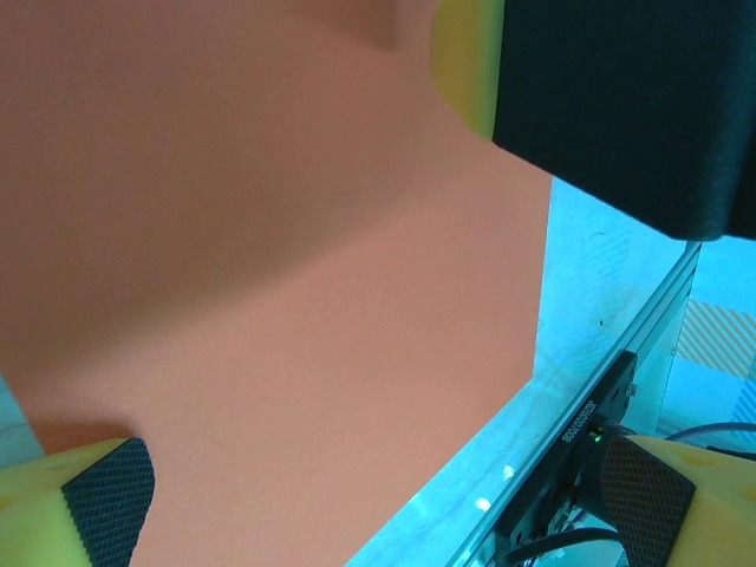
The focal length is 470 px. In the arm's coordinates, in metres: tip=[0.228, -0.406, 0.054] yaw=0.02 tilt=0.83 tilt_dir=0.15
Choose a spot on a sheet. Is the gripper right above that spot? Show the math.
Sheet: at (273, 307)
Where the gripper would land: (271, 394)
Gap right in the picture: about 0.002 m
Gap up in the picture: about 0.023 m
Picture right, in the arm's axes = (cos(yaw), sin(yaw)) = (cos(0.02), sin(0.02)) = (1.000, 0.020)
Picture up, in the arm's axes = (-sin(yaw), cos(yaw)) = (-0.020, 1.000)
Move = gap right * picture right + gap up * picture up = 0.002 * (1.000, 0.020) + 0.023 * (-0.020, 1.000) = (0.002, 0.023) m
Target = tip + move = (0.228, -0.406) + (0.002, 0.023) = (0.230, -0.383) m
Length of the move = sqrt(0.002^2 + 0.023^2) = 0.023 m
Lined up (within 0.02 m)? 0.023 >= 0.02, so no
